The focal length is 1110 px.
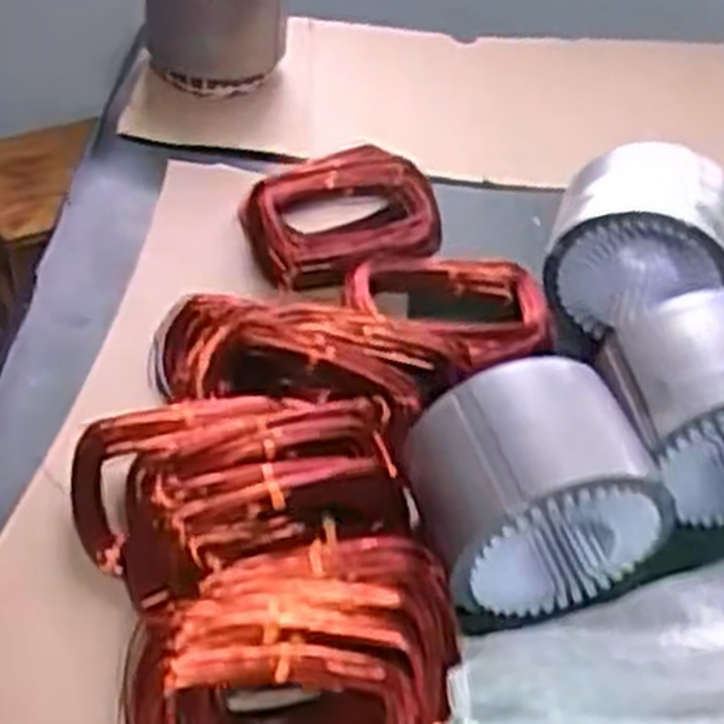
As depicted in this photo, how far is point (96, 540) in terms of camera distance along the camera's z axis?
0.805 meters

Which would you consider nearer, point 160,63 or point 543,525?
point 543,525

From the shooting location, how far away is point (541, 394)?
2.488ft

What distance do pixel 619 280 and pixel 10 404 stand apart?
0.520 metres

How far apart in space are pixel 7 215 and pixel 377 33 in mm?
569

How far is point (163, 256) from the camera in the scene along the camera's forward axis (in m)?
1.001

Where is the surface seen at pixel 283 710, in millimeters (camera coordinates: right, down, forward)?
(-52, 222, 722)

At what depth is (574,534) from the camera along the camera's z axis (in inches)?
29.26

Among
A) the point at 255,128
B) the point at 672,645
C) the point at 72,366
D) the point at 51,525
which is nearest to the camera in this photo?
the point at 672,645

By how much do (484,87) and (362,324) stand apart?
500 millimetres

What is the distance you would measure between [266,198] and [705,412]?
1.414ft

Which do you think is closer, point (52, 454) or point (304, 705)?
point (304, 705)

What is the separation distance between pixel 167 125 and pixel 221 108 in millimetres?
65

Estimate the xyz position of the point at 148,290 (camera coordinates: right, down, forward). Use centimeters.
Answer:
(-19.2, -6.5, 98.0)

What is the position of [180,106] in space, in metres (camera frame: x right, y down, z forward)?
(-0.197, -0.278, 1.177)

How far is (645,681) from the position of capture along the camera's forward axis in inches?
28.61

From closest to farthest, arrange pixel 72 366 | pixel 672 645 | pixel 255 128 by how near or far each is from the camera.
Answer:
pixel 672 645 < pixel 72 366 < pixel 255 128

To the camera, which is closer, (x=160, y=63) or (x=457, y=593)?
(x=457, y=593)

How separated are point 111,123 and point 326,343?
0.422 metres

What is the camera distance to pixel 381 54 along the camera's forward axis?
1297 mm

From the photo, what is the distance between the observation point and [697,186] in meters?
0.982

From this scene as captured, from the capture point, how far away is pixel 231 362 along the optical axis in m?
0.918

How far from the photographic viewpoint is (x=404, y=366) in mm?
900
